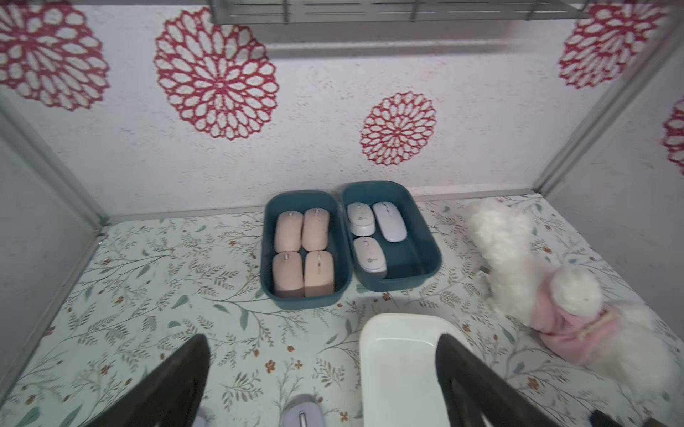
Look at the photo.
<question>which one closer to camera, the surface at (544, 205) or the surface at (55, 57)?
[A] the surface at (55, 57)
[B] the surface at (544, 205)</question>
<answer>[A]</answer>
<question>What's the camera's distance to the surface at (351, 195)?
[A] 577 millimeters
[B] 1059 millimeters</question>
<answer>[A]</answer>
<question>What is the true 3D distance from the surface at (201, 148) to the surface at (100, 265)?
[A] 557 millimeters
[B] 311 millimeters</question>
<answer>[B]</answer>
